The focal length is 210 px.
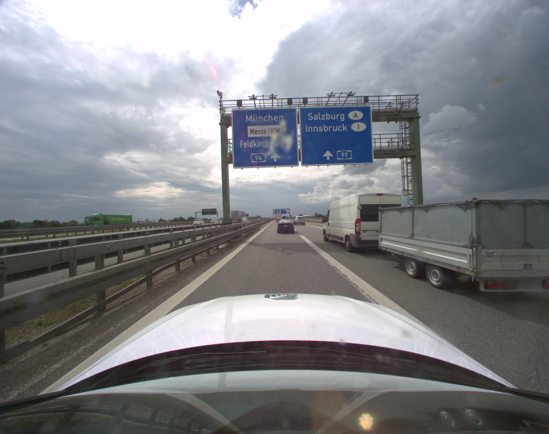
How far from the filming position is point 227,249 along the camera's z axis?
10.1 metres

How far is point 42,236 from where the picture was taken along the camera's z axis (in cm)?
2032

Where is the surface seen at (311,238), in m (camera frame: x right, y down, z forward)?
(2.29, 1.59, 14.41)

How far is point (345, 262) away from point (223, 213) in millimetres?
10562

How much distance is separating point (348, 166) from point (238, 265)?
11.8m

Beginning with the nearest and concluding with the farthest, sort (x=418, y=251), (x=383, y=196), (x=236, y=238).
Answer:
(x=418, y=251) → (x=383, y=196) → (x=236, y=238)

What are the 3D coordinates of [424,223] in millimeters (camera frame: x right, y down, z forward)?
(3229, 178, 4546)

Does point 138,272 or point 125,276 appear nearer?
point 125,276

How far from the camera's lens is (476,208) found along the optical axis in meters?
3.37

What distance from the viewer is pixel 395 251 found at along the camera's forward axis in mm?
5630

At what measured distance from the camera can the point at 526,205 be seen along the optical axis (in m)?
2.91

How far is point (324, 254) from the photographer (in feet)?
27.4

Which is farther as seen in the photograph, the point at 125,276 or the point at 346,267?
the point at 346,267

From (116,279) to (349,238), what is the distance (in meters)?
7.72

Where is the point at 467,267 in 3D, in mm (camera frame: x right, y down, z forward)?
(3249, 872, 3533)

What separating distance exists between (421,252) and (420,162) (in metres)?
13.8

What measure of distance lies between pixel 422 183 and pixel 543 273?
14.6 meters

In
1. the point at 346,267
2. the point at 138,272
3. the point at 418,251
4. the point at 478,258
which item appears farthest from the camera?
the point at 346,267

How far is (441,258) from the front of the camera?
4.08 m

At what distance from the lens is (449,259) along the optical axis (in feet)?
12.8

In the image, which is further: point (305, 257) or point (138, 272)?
point (305, 257)

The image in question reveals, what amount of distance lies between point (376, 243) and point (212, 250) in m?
7.34

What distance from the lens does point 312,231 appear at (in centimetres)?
2199
